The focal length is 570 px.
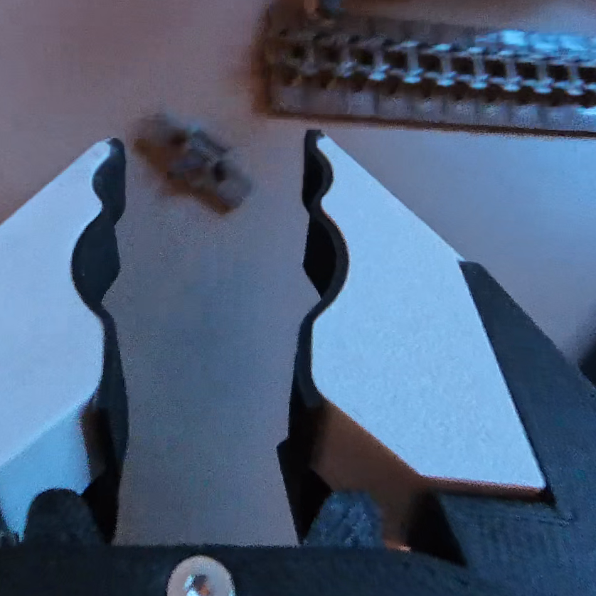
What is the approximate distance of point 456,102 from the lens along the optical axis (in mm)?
199

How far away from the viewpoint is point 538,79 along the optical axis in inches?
8.10

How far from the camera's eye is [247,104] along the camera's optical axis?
0.587ft

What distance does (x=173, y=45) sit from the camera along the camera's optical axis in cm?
17.3

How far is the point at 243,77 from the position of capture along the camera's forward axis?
0.588ft

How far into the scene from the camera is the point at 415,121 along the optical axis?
195 mm

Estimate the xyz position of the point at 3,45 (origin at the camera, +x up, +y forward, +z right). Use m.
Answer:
(0.079, 0.157, -0.092)

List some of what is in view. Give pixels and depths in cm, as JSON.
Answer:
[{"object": "track strip", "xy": [518, 80], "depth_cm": 20.3}]

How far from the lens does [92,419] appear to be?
72 mm

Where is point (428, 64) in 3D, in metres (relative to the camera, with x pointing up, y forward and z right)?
(0.084, 0.197, 0.045)

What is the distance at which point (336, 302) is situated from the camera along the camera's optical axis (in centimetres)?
8.8
